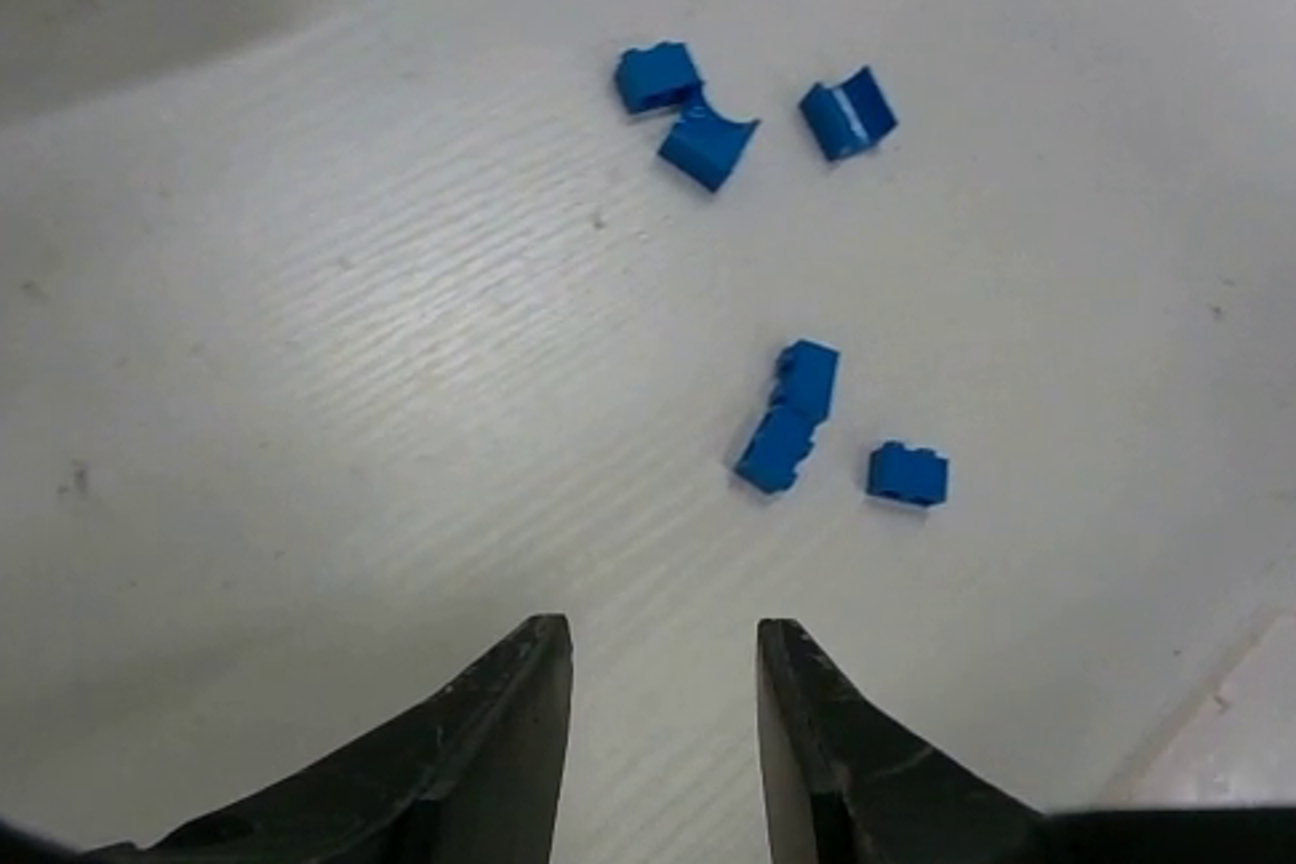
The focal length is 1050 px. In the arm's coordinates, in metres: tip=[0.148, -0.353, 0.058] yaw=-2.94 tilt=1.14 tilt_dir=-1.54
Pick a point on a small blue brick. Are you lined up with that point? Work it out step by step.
Small blue brick: pixel (852, 113)
Spot straight below the gripper: (590, 672)
Gap right in the image ≈ 0.055 m
Gap up in the image ≈ 0.126 m
Image right, in the arm's axes = (cos(yaw), sin(yaw)) = (cos(-2.94), sin(-2.94)) = (-0.980, -0.200)
Image up, in the arm's axes = (-sin(yaw), cos(yaw)) = (0.200, -0.980)
Move = gap right × image right + gap up × image up = 0.055 × (-0.980, -0.200) + 0.126 × (0.200, -0.980) = (-0.029, -0.134) m
New position = tip + move = (0.148, -0.353) + (-0.029, -0.134) = (0.119, -0.487) m
Distance to move = √((-0.029)² + (-0.134)²) = 0.137 m
Lined up (within 0.02 m)? 0.137 ≥ 0.02, so no
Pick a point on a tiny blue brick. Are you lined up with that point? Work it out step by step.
Tiny blue brick: pixel (905, 473)
Spot straight below the gripper: (590, 672)
Gap right in the image ≈ 0.067 m
Gap up in the image ≈ 0.043 m
Image right, in the arm's axes = (cos(yaw), sin(yaw)) = (cos(-2.94), sin(-2.94)) = (-0.980, -0.200)
Image up, in the arm's axes = (-sin(yaw), cos(yaw)) = (0.200, -0.980)
Move = gap right × image right + gap up × image up = 0.067 × (-0.980, -0.200) + 0.043 × (0.200, -0.980) = (-0.057, -0.056) m
New position = tip + move = (0.148, -0.353) + (-0.057, -0.056) = (0.091, -0.409) m
Distance to move = √((-0.057)² + (-0.056)²) = 0.080 m
Lined up (within 0.02 m)? 0.080 ≥ 0.02, so no
